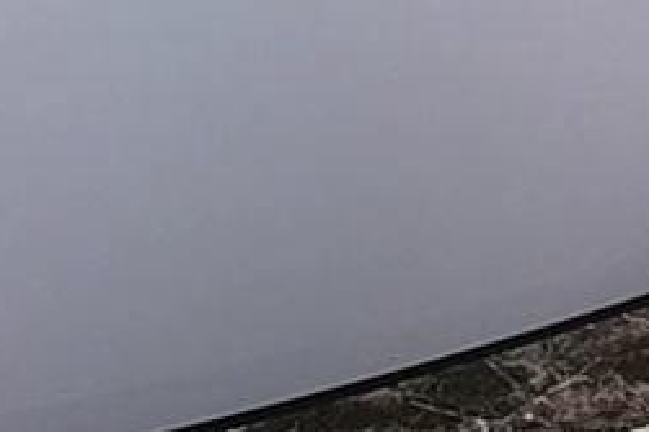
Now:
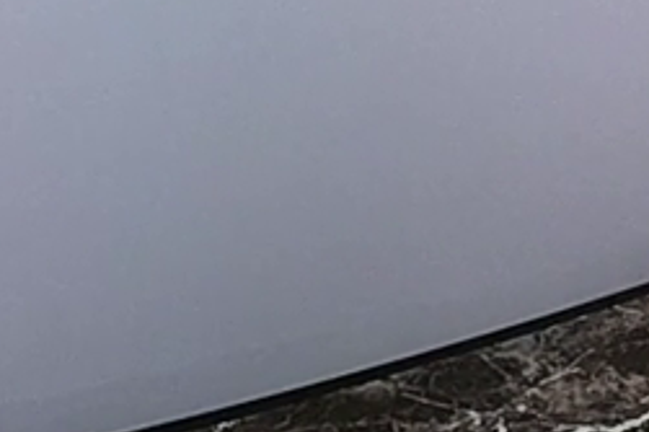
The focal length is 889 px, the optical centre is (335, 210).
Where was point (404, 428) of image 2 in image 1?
out of view
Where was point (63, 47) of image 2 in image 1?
[73, 56]
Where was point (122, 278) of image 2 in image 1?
[131, 285]
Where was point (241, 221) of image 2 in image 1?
[250, 229]
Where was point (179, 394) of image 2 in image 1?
[187, 401]
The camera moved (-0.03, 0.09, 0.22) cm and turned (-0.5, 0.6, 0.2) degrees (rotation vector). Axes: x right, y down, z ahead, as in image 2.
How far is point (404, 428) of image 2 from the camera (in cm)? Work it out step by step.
Same point in image 1: out of view, so can't triangulate
Depth ≈ 68.0 cm
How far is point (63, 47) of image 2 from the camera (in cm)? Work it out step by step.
Same point in image 1: (73, 56)
Lens distortion: too large to triangulate
Depth ≈ 52.8 cm
